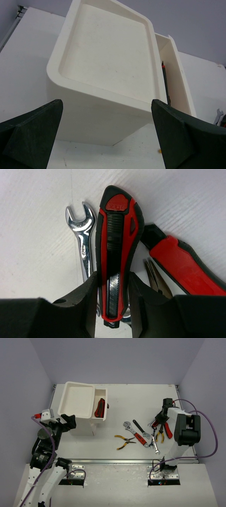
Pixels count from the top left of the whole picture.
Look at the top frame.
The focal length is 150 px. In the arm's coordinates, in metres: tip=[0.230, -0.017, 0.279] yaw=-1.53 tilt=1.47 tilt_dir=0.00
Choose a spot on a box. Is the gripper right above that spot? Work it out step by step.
Box: at (103, 65)
Going straight down, the gripper lands at: (74, 151)
Gap right in the image ≈ 0.011 m
Gap up in the image ≈ 0.100 m
Image right, in the arm's axes = (cos(yaw), sin(yaw)) = (cos(-1.53), sin(-1.53)) = (0.041, -0.999)
Image up, in the arm's axes = (-sin(yaw), cos(yaw)) = (0.999, 0.041)
Move = gap right × image right + gap up × image up = 0.011 × (0.041, -0.999) + 0.100 × (0.999, 0.041) = (0.100, -0.007) m
Target = tip + move = (0.230, -0.017) + (0.100, -0.007) = (0.330, -0.024) m
Length of the move = √(0.100² + (-0.007)²) = 0.100 m
Lined up (within 0.02 m)? 0.100 ≥ 0.02, so no
